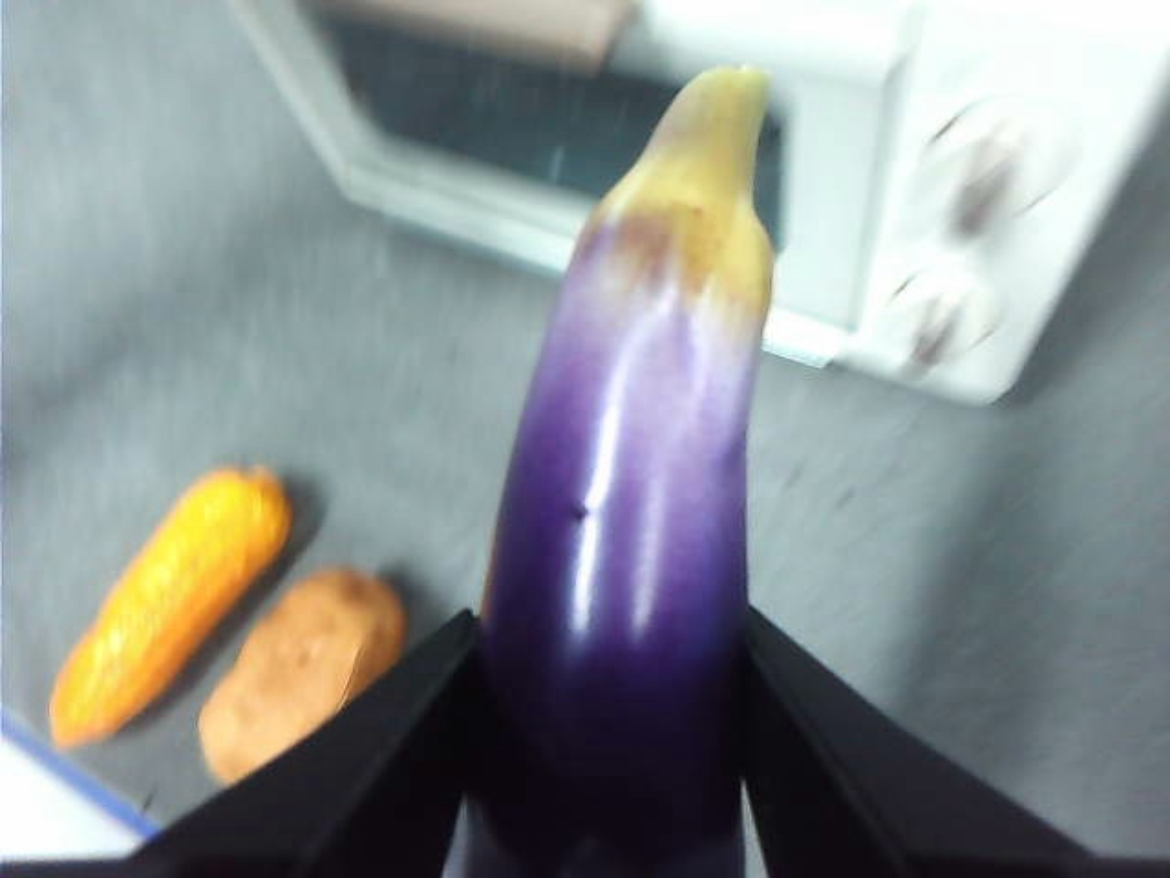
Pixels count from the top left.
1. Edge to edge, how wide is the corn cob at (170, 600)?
~4.6 centimeters
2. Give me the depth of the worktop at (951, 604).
~34.4 centimeters
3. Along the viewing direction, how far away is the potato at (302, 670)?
~32.5 centimeters
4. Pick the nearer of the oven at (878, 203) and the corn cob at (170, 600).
the oven
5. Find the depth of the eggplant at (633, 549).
~9.2 centimeters
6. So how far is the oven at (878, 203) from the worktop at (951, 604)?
~16.9 centimeters
